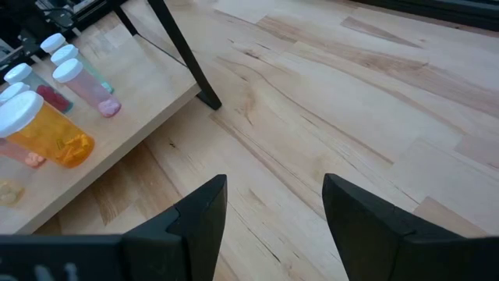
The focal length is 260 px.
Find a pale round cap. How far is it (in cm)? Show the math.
Location: (51, 44)
Endpoints: (44, 51), (61, 34)
Apparent size = sqrt((61 - 44)**2 + (51 - 34)**2) = 24 px
Physical size ~ 3.4 cm
Depth = focal length * physical size / apparent size = 260 * 3.4 / 24 = 36.8 cm
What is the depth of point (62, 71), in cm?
23.7
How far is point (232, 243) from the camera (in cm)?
20.3
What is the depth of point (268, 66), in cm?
31.2
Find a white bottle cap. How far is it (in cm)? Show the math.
Location: (66, 71)
Endpoints: (57, 80), (77, 60)
Apparent size = sqrt((77 - 57)**2 + (80 - 60)**2) = 28 px
Physical size ~ 2.6 cm
Depth = focal length * physical size / apparent size = 260 * 2.6 / 28 = 24.1 cm
